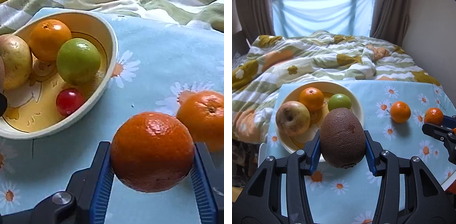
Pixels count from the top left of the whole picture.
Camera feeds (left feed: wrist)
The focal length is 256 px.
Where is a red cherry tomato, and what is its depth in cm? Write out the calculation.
Location: (69, 102)
Endpoints: (57, 110), (79, 91)
Apparent size = √((79 − 57)² + (110 − 91)²) = 29 px
True size ≈ 3.1 cm
Depth = focal length × true size / apparent size = 256 × 3.1 / 29 = 27.4 cm
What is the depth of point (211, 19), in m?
0.493
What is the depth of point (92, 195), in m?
0.081
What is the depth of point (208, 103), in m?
0.219
